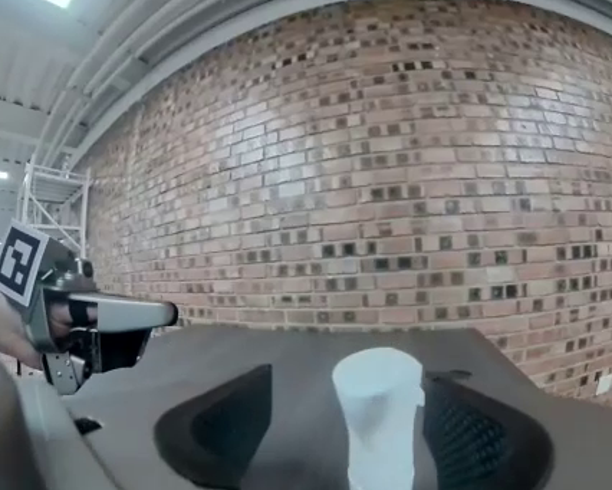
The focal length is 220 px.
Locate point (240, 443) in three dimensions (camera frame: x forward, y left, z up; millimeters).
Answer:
(61, 27, -70)

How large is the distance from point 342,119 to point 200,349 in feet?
3.191

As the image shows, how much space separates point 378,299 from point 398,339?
0.513 ft

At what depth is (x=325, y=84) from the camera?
82.1 cm

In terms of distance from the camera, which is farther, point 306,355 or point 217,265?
point 217,265

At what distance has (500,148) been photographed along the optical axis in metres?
0.560

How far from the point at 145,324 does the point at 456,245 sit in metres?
0.784

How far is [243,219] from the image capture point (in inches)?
36.41

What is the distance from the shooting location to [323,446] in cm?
24.9

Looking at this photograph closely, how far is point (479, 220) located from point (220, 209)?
3.407 feet

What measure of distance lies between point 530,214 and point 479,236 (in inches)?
8.85

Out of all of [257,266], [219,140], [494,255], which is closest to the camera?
[494,255]

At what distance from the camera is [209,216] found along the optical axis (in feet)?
3.288

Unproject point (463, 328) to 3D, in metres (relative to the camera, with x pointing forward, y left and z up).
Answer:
(0.581, -0.527, -0.281)

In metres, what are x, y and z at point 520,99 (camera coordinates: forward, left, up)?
(0.520, -0.804, 0.610)

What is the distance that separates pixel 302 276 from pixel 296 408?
0.501 m

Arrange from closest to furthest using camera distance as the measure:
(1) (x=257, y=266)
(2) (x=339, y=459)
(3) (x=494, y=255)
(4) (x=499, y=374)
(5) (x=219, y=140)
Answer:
(2) (x=339, y=459) < (4) (x=499, y=374) < (3) (x=494, y=255) < (1) (x=257, y=266) < (5) (x=219, y=140)

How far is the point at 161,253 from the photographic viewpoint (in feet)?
3.733

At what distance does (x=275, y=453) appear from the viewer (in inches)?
9.63

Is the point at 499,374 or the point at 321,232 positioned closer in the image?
the point at 499,374

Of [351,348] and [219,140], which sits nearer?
[351,348]

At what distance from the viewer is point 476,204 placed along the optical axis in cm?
59.3

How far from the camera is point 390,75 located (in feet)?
2.366
